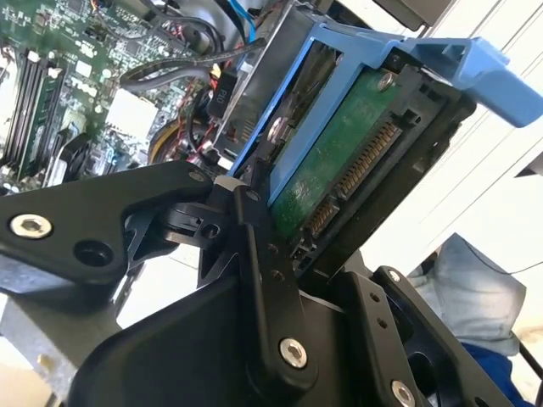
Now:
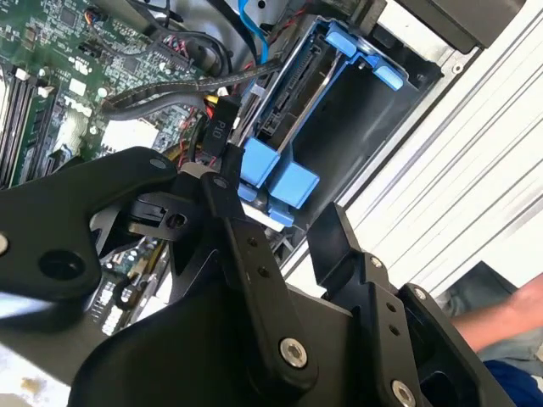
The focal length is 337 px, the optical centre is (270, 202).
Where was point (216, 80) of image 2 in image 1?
[211, 57]
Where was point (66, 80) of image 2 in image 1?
[73, 63]
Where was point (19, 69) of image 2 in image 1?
[31, 52]
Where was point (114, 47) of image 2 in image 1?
[117, 31]
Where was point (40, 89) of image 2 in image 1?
[50, 70]
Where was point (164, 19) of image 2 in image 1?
[162, 6]
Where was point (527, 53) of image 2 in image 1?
[488, 37]
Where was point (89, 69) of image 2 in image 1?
[94, 52]
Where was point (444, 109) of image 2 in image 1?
hidden
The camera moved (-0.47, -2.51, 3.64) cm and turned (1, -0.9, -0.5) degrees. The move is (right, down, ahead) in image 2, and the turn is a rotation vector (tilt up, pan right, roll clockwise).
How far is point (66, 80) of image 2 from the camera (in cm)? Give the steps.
Same point in image 1: (73, 63)
Lens distortion: small
Corrected for the turn = (73, 63) rotated by (-1, 0.9, 0.5) degrees = (83, 69)
Parallax in x = 83 − 66 = 17 px
Pixels from centre = 83 − 270 = -187 px
Depth = (focal length × move right − pixels from centre × move ahead) / parallax = (337 × (-0.47) − (-187) × 3.64) / 17 = (-158.39 − (-680.68)) / 17 = 522.29 / 17 = 30.7 cm
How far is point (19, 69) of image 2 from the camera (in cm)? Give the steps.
Same point in image 1: (31, 52)
Lens distortion: small
Corrected for the turn = (31, 52) rotated by (-1, 0.9, 0.5) degrees = (42, 59)
Parallax in x = 42 − 19 = 23 px
Pixels from centre = 42 − 270 = -228 px
Depth = (focal length × move right − pixels from centre × move ahead) / parallax = (337 × (-0.47) − (-228) × 3.64) / 23 = (-158.39 − (-829.92)) / 23 = 671.53 / 23 = 29.2 cm
